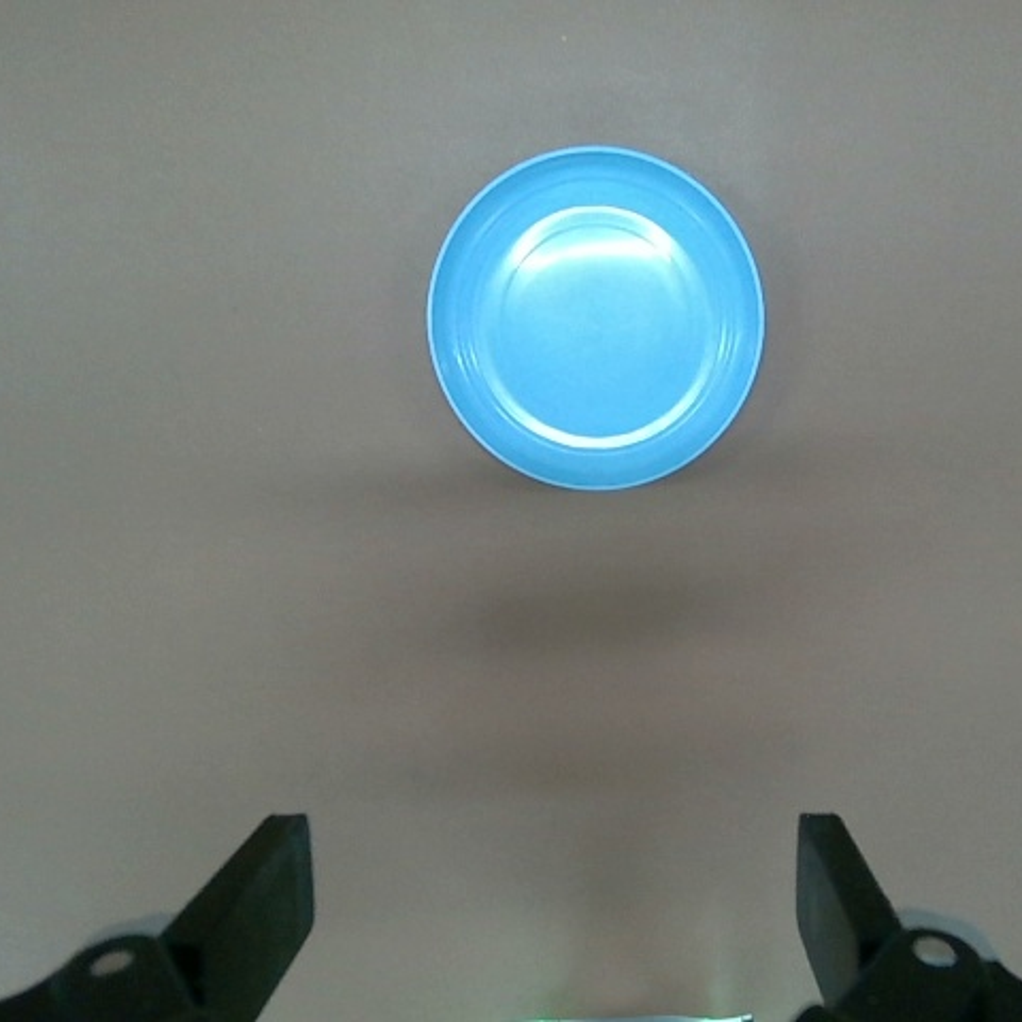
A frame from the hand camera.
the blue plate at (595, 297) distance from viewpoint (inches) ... 19.6
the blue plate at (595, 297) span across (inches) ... 7.8
